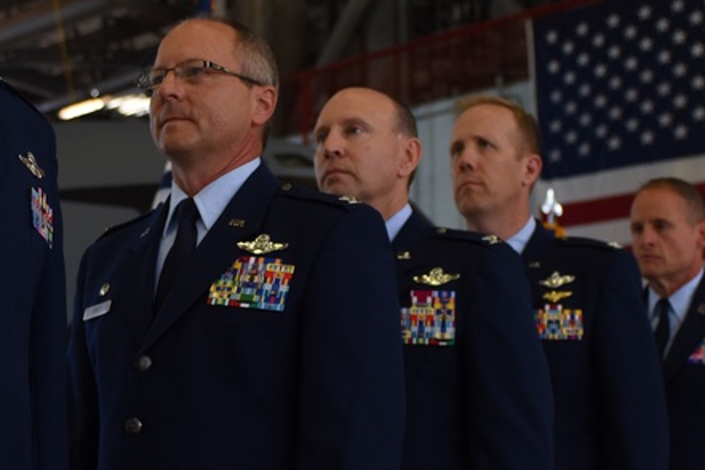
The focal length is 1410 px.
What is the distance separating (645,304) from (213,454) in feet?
4.80

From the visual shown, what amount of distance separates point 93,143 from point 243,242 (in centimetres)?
230

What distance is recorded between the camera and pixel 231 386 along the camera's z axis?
6.72 feet

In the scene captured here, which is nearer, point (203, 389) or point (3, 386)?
point (3, 386)

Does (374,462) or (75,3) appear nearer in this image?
(374,462)

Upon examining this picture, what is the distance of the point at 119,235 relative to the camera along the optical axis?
243cm

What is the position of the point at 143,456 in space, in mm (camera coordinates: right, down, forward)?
(-305, 322, 2039)

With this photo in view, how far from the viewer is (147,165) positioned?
14.1ft

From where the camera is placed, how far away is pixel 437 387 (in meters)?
2.54

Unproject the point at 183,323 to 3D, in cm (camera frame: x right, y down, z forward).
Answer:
(-25, 13, 210)

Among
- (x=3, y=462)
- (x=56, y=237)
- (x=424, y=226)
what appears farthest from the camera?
(x=424, y=226)

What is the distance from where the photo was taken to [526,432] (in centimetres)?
244

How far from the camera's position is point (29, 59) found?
47.3 feet

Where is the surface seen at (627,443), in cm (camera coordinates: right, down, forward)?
(57, 43, 294)

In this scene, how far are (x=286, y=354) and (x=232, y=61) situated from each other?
52 centimetres

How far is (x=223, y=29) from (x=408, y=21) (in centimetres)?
1010

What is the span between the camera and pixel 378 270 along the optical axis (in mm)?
2146

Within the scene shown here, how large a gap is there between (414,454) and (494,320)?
0.28 metres

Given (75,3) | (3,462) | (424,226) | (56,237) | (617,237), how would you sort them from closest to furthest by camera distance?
(3,462)
(56,237)
(424,226)
(617,237)
(75,3)

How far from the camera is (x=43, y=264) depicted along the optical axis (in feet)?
5.61

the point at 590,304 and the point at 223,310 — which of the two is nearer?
the point at 223,310

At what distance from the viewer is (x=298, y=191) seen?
2225 millimetres

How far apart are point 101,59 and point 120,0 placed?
2.11 m
